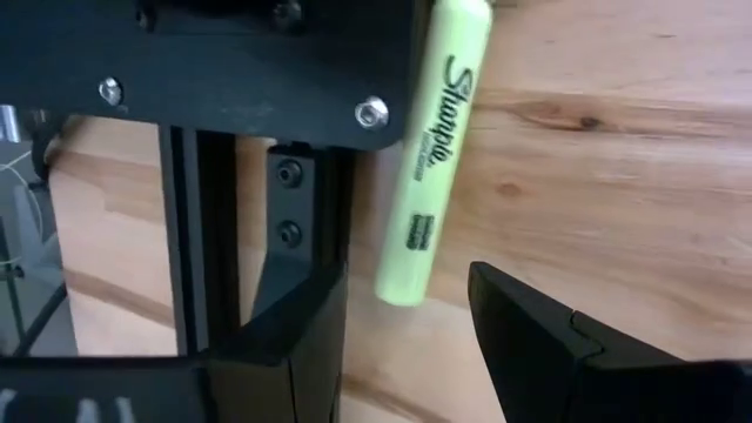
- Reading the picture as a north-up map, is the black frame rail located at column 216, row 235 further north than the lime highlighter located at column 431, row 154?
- No.
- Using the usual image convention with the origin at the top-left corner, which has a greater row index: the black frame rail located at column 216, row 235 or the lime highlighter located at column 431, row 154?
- The black frame rail.
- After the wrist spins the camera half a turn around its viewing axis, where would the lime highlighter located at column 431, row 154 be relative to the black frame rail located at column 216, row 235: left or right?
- Left.
